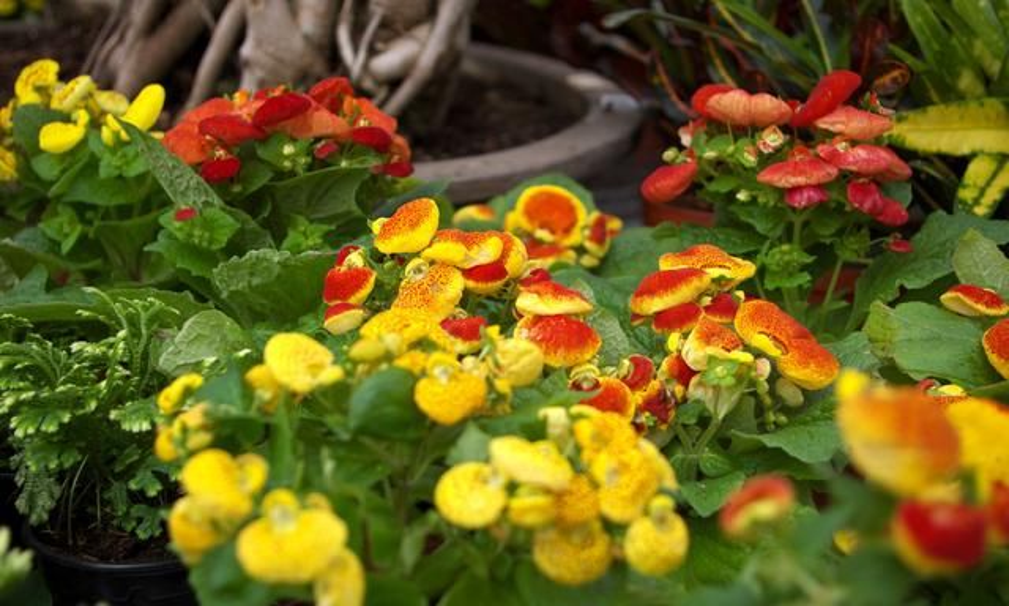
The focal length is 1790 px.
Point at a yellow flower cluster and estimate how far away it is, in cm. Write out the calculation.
Location: (574, 497)
Edges: (445, 472), (681, 519)
Size in the image = sqrt((681 - 445)^2 + (519 - 472)^2) = 241 px
Real size ≈ 9.0 cm
Distance from the camera = focal length * real size / size in the image = 1790 * 9.0 / 241 = 66.8 cm
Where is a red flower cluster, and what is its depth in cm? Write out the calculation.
Location: (800, 158)
Edges: (683, 136), (907, 164)
Size in the image = sqrt((907 - 683)^2 + (164 - 136)^2) = 226 px
Real size ≈ 11.5 cm
Distance from the camera = focal length * real size / size in the image = 1790 * 11.5 / 226 = 91.1 cm
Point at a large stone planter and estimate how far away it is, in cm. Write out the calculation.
Location: (554, 149)
Edges: (417, 171), (628, 95)
Size in the image = sqrt((628 - 417)^2 + (171 - 95)^2) = 224 px
Real size ≈ 15.9 cm
Distance from the camera = focal length * real size / size in the image = 1790 * 15.9 / 224 = 127.1 cm
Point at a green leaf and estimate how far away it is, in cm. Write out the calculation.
Location: (924, 338)
Edges: (872, 319), (998, 377)
Size in the image = sqrt((998 - 872)^2 + (377 - 319)^2) = 139 px
Real size ≈ 6.7 cm
Distance from the camera = focal length * real size / size in the image = 1790 * 6.7 / 139 = 86.3 cm
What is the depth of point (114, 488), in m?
0.852
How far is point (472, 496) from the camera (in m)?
0.657
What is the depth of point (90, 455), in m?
0.859
